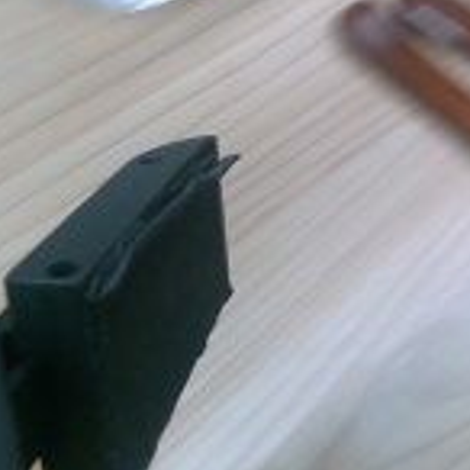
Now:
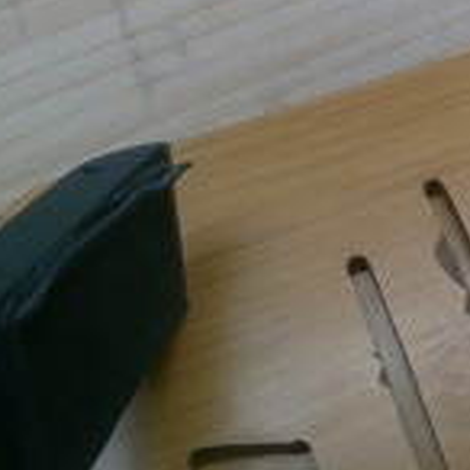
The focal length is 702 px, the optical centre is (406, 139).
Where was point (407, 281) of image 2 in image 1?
out of view
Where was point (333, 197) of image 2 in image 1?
out of view
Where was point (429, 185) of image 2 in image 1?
out of view
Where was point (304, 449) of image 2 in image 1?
out of view
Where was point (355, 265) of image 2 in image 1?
out of view
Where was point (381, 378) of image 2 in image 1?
out of view
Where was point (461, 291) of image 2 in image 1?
out of view
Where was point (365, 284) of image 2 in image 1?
out of view
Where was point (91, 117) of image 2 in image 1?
out of view
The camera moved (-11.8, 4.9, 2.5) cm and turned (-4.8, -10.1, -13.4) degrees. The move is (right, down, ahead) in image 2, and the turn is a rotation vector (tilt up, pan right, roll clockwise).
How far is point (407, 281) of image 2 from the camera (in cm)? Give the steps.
Match in image 1: out of view, so can't triangulate
Depth by eye ≈ 10.2 cm
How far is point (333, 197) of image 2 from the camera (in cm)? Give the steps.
Match in image 1: out of view, so can't triangulate
Depth by eye ≈ 10.9 cm
